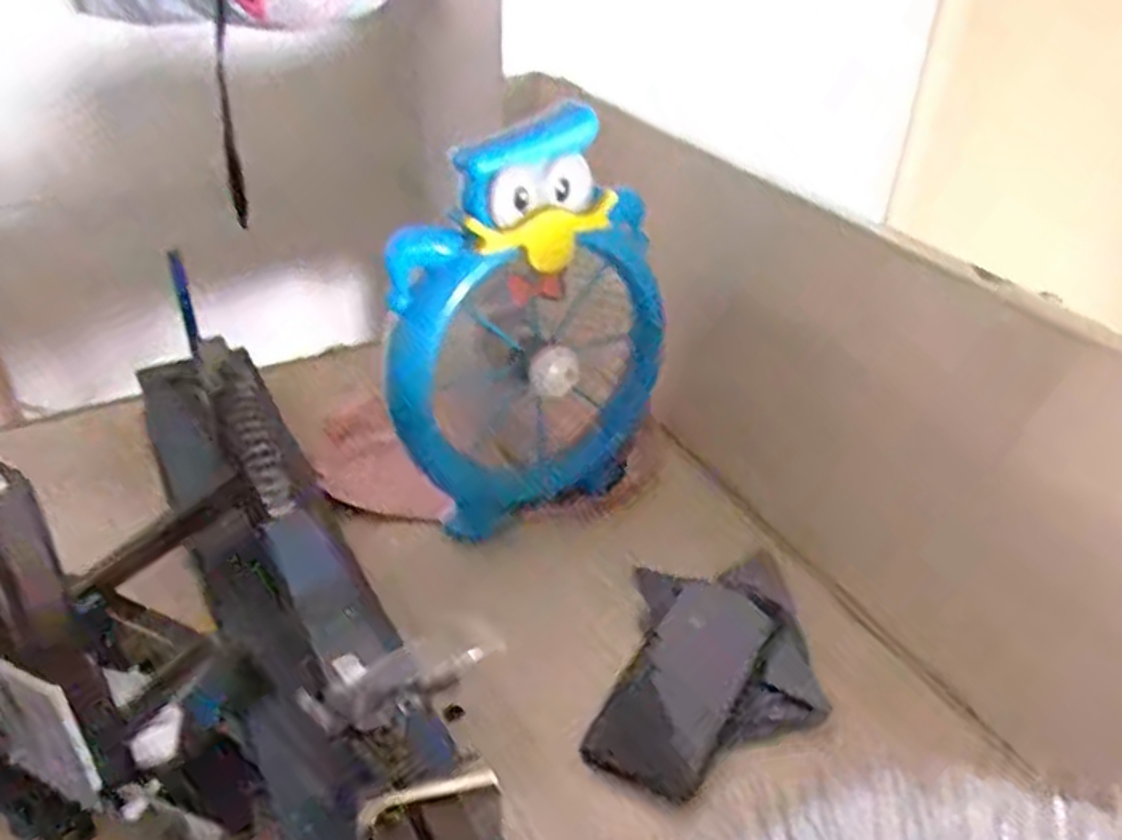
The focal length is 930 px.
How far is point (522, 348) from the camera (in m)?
0.67
